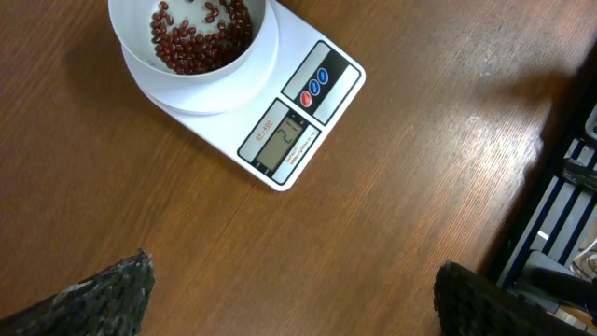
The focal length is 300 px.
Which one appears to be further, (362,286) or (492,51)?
(492,51)

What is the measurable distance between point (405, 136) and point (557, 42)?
0.213 m

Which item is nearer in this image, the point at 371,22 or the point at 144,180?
the point at 144,180

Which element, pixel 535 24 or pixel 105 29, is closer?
pixel 105 29

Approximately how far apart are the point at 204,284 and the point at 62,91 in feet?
0.797

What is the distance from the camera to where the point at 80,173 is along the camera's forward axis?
0.300 meters

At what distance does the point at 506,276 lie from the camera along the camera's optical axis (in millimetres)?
302

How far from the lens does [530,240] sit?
1.006 feet

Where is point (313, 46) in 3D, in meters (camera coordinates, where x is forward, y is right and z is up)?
(0.301, 0.015, 0.122)

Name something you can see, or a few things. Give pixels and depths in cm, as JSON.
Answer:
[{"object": "bowl", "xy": [197, 47], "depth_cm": 26.9}]

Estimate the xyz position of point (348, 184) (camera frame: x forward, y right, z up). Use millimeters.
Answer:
(318, 52, -16)

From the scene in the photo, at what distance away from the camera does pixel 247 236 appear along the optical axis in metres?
0.308

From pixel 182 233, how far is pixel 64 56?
217 millimetres

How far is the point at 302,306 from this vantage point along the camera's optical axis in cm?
30.7

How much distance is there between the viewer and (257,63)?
0.282 m

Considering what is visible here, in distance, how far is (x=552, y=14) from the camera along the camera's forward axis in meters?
0.345

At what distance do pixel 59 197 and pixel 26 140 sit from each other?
0.216ft

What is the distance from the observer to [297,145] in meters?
0.299
